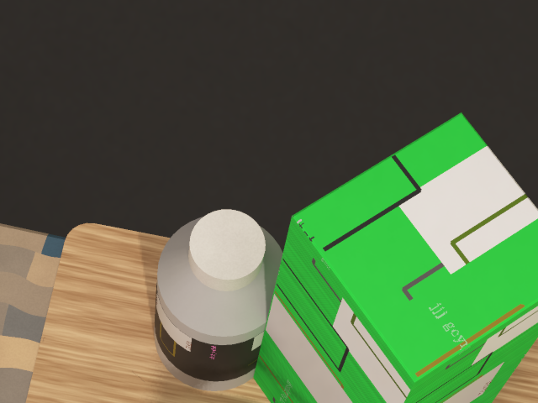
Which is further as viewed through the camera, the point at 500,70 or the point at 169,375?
the point at 500,70

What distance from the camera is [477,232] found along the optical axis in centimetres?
59.0

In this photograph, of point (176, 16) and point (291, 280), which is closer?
point (291, 280)

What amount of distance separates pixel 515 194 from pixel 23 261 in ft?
0.885

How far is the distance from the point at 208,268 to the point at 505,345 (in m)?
0.121

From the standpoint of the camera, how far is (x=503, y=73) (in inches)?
62.92

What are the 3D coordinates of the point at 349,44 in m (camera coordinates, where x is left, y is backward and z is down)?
(-0.076, -1.598, -0.149)

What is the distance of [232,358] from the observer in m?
0.716

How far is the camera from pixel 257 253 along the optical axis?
66.7cm

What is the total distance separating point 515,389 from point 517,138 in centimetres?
82.4

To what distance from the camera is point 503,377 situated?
693mm

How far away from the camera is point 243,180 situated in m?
1.533

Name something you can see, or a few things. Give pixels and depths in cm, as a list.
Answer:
- bottle (214, 299): 67.8 cm

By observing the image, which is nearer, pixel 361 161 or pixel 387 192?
pixel 387 192

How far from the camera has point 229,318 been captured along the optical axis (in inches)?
26.90

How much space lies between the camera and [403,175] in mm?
597

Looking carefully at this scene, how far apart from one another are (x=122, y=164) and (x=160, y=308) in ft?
2.730

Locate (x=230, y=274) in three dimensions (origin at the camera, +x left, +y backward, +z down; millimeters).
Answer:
(15, -663, 29)
